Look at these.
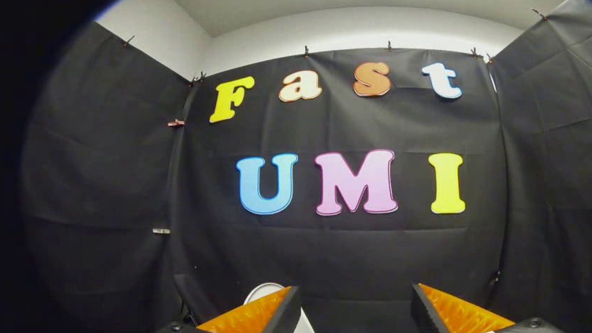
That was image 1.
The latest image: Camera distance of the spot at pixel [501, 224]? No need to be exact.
~658 mm

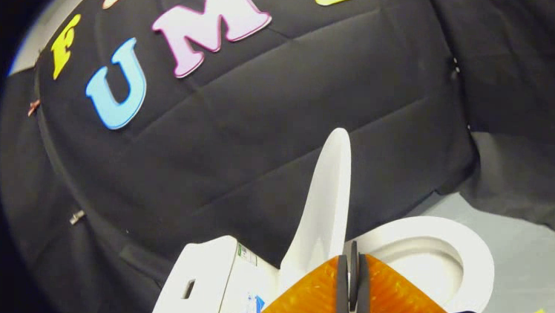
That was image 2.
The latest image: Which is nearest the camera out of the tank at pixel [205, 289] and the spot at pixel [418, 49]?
The tank at pixel [205, 289]

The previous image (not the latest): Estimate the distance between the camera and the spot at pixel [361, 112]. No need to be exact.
~1023 mm

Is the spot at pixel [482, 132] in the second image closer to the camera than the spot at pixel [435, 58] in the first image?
Yes

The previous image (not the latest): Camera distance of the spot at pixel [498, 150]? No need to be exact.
~741 mm

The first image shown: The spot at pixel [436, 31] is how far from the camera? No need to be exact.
~1091 mm

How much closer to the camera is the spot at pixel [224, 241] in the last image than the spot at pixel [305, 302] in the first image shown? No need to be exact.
329 mm

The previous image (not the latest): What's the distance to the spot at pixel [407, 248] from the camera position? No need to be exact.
~763 mm

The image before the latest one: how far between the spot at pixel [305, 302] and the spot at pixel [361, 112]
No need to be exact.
~1012 mm

